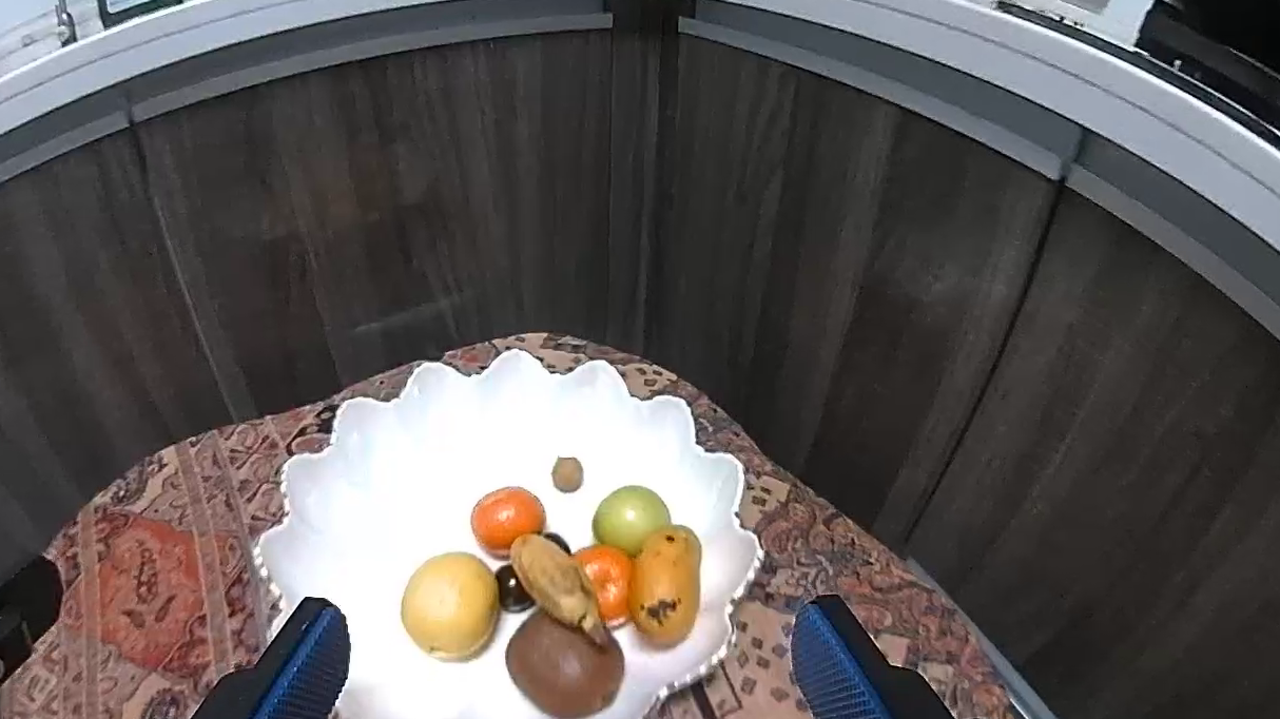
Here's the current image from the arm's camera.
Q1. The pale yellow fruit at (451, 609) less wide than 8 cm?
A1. Yes

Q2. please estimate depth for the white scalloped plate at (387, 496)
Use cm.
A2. Roughly 42.6 cm.

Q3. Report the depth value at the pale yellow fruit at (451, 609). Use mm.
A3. 329 mm.

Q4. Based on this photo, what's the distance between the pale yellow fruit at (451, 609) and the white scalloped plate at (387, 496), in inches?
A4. About 4.9 in.

